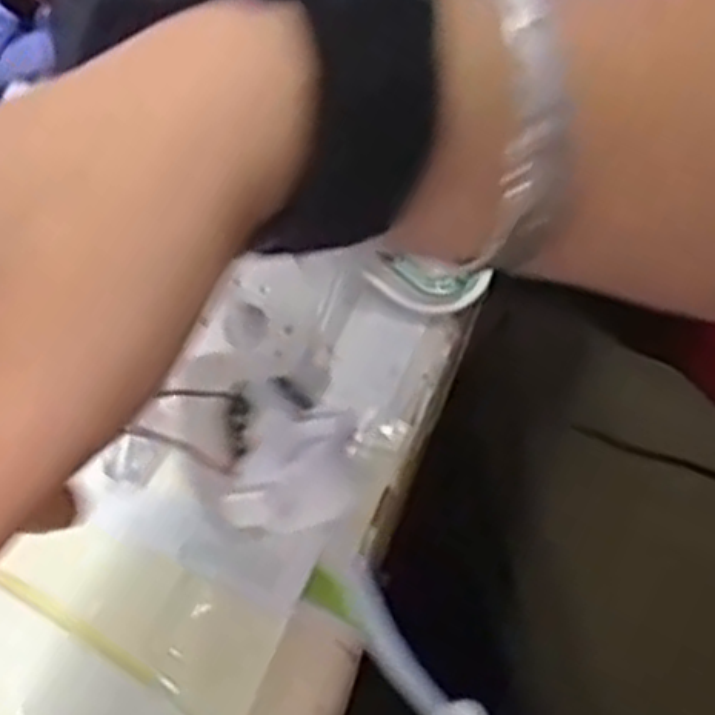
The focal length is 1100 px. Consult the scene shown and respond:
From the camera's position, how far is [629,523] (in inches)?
22.75

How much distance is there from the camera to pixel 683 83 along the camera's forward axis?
0.810 ft

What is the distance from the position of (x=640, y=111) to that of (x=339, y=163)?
8.8 centimetres

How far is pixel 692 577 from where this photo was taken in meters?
0.559

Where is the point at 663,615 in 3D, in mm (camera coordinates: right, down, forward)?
(147, 123, 564)

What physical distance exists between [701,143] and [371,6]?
4.16 inches

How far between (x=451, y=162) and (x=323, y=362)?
0.190m

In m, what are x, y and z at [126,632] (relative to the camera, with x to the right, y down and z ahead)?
(-0.071, 0.083, 0.342)

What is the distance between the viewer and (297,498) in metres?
0.255

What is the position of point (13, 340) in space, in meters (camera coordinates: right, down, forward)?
(-0.050, -0.002, 0.156)

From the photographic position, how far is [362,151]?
0.194 metres

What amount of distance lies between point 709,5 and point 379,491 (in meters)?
0.191

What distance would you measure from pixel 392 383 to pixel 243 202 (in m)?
0.221

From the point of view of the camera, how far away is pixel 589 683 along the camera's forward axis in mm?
574

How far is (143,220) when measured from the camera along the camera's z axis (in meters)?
0.164

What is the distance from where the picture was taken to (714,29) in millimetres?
244

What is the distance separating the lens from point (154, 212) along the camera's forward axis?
0.538 ft
